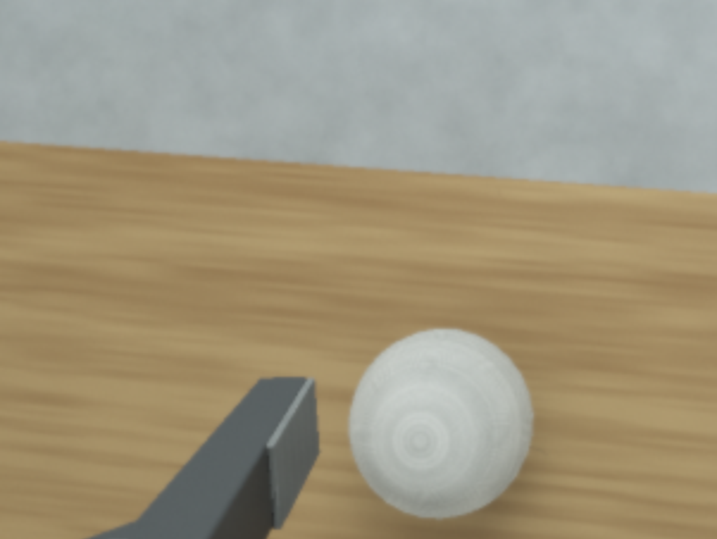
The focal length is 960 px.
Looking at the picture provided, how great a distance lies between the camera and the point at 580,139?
37.76 inches

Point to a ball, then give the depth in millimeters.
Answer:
(441, 423), 330 millimeters

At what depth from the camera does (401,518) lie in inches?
15.91

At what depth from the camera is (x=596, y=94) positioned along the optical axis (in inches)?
37.47

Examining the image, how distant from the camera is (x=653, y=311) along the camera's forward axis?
1.212 feet

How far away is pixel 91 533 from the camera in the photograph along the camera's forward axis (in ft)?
1.458

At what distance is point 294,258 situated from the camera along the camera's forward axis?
0.414 m

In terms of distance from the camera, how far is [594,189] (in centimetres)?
37.4
